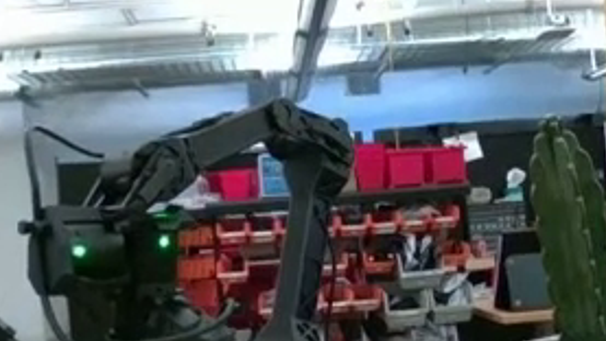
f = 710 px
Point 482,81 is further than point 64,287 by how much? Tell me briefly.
How much farther point 482,81 is than point 64,287 from the camera: 4.53 m.
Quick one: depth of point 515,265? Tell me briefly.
Point 515,265 has a depth from the camera of 2.43 m.
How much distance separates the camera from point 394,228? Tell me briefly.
The camera is separated from point 394,228 by 2.56 m.
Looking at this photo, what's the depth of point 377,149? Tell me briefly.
The estimated depth of point 377,149 from the camera is 2.62 m.
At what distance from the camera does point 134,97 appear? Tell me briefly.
From the lens, point 134,97 is about 5.08 m away.
